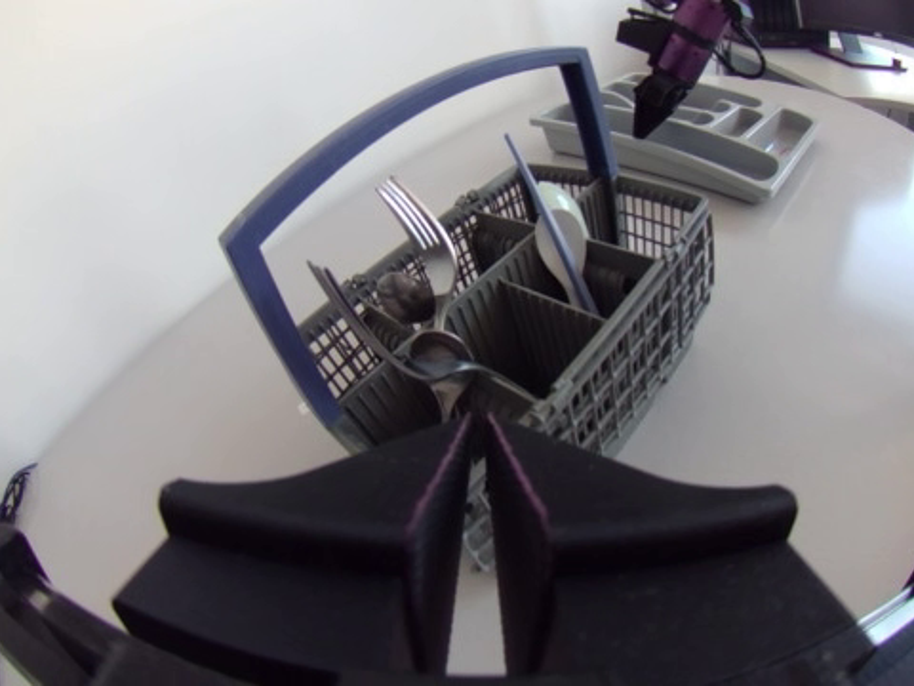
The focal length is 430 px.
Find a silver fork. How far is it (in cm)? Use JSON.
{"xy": [421, 225], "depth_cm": 18.9}
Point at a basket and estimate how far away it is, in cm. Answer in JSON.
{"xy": [591, 363], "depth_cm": 16.2}
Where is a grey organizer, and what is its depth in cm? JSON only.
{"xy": [730, 145], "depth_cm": 42.7}
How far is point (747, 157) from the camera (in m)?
0.415
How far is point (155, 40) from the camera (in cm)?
39.7
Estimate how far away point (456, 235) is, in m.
0.281
